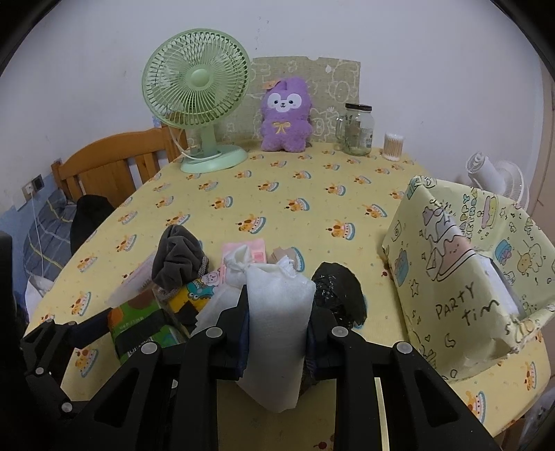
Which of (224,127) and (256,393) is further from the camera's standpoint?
(224,127)

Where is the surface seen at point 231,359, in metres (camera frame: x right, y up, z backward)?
(-0.016, -0.044, -0.068)

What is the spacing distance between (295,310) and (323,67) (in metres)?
0.652

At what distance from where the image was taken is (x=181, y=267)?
16.7 centimetres

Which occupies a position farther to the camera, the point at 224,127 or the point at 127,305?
the point at 224,127

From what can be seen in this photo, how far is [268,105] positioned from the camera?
49.1 centimetres

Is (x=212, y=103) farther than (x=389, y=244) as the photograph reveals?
Yes

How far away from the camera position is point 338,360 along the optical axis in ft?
0.219

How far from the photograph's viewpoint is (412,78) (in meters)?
0.417

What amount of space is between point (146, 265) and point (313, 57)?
0.645 m

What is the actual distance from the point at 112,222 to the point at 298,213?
0.329 metres

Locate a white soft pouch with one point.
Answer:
[278, 325]

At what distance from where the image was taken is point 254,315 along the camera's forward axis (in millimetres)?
90

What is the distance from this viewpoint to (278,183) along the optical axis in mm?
376

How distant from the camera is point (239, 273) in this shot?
0.418 feet

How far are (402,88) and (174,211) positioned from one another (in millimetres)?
703

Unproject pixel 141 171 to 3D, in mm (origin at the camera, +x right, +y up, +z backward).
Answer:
(-523, 258, -683)

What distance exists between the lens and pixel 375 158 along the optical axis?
0.504m
